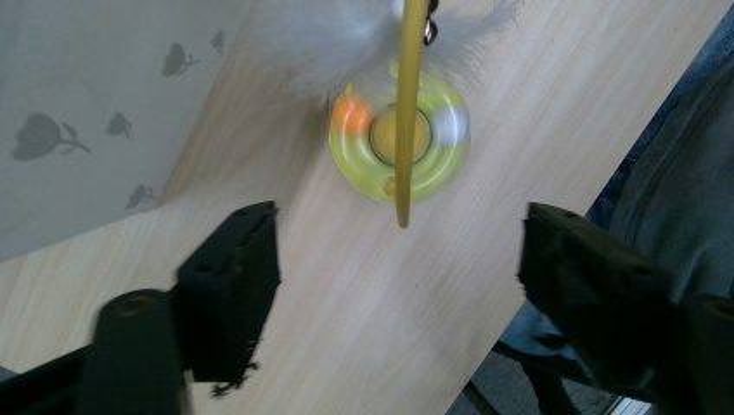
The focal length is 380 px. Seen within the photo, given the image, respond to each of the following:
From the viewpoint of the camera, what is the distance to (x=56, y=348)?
31.4cm

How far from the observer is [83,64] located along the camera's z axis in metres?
0.140

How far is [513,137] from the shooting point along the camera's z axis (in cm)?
28.3

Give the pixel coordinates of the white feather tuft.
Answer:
(338, 33)

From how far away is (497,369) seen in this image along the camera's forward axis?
41.70 inches

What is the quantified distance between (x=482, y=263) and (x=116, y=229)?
29.1 centimetres

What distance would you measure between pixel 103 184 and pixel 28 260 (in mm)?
174

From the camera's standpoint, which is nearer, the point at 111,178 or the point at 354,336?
the point at 111,178

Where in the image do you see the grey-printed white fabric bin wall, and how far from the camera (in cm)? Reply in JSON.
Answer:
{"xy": [85, 111], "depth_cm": 15.3}

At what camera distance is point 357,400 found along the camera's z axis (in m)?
0.330

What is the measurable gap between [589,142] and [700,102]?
0.093m

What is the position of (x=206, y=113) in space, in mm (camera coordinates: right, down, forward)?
(-117, -69, 274)

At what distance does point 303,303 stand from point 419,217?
0.118m

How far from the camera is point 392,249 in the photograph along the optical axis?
0.984ft

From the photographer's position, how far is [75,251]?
295 millimetres

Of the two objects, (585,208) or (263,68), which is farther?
(585,208)

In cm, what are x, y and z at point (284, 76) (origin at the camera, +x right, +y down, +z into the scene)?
(-5.9, -9.4, 27.0)

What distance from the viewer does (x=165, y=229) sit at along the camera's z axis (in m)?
0.293

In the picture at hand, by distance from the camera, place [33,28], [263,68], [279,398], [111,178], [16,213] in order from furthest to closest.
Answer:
1. [279,398]
2. [263,68]
3. [111,178]
4. [16,213]
5. [33,28]
